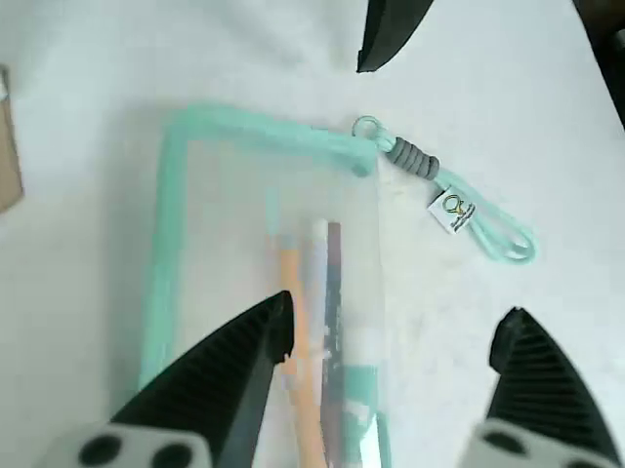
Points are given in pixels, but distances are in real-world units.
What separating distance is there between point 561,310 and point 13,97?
14.43 inches

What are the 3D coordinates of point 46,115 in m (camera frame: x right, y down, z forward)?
(-0.130, -0.056, 0.209)

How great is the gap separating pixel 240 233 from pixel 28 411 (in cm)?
12.1

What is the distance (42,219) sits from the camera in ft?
0.65

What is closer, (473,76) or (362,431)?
(362,431)

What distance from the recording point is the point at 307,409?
0.766 ft

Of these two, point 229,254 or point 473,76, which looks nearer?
point 229,254

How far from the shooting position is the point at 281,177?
0.844 feet

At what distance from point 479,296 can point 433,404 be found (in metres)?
0.08

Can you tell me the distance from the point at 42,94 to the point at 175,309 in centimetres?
12.1

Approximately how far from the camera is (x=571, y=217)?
36.0cm

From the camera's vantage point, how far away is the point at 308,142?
0.27m

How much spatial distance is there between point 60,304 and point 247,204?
0.331 ft

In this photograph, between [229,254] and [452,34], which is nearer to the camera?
[229,254]

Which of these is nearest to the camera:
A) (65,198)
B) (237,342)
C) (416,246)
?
(237,342)

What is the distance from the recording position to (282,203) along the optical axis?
0.25m

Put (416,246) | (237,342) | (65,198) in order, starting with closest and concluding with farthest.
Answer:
1. (237,342)
2. (65,198)
3. (416,246)

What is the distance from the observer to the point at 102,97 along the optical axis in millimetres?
222

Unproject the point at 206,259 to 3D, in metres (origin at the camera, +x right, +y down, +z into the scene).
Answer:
(-0.059, 0.013, 0.227)

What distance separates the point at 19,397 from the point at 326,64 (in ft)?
0.80

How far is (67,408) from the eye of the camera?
7.34 inches

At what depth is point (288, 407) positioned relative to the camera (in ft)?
0.75

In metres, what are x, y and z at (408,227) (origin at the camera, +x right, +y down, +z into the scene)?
(0.057, -0.004, 0.289)
